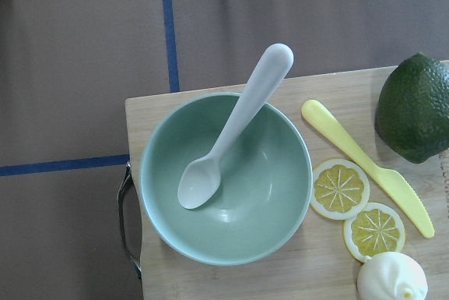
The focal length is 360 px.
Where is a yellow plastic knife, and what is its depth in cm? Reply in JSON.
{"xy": [317, 114], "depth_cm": 35.1}
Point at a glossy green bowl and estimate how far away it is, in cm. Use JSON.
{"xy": [256, 210], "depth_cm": 32.0}
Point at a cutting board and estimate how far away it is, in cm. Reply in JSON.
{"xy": [301, 286], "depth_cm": 34.4}
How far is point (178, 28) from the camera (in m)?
0.380
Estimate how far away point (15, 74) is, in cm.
38.3
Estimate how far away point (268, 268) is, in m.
0.346
